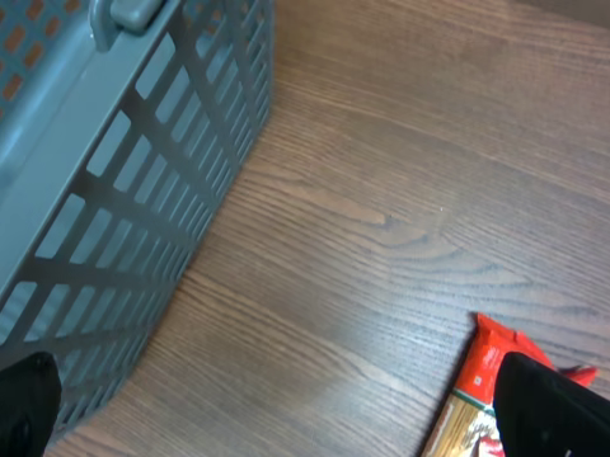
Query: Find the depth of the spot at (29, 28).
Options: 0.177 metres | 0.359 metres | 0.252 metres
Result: 0.359 metres
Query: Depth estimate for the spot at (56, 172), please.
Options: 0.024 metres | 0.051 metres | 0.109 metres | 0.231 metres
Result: 0.109 metres
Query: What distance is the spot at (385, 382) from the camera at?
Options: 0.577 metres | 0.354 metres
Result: 0.354 metres
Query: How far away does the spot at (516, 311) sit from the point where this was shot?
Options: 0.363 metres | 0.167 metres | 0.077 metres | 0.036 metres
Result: 0.363 metres
